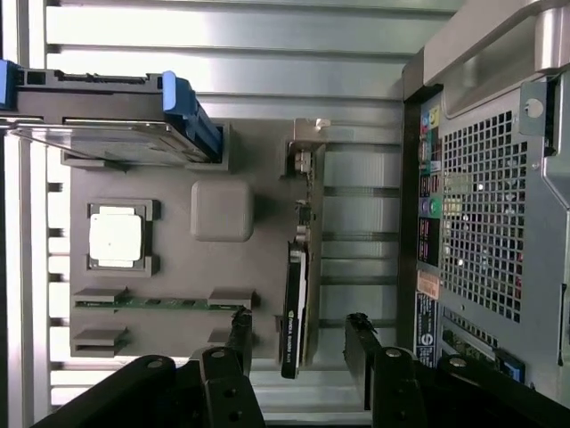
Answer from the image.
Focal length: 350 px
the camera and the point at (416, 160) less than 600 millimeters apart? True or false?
True
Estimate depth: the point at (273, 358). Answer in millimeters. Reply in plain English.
The point at (273, 358) has a depth from the camera of 313 millimeters.
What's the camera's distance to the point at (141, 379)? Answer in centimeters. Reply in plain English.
The point at (141, 379) sits 9 centimeters from the camera.
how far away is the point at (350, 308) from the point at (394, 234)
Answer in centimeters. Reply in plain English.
Measured point to point, the point at (394, 234) and the point at (350, 308) are 8 centimeters apart.
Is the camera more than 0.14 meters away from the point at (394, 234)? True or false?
True
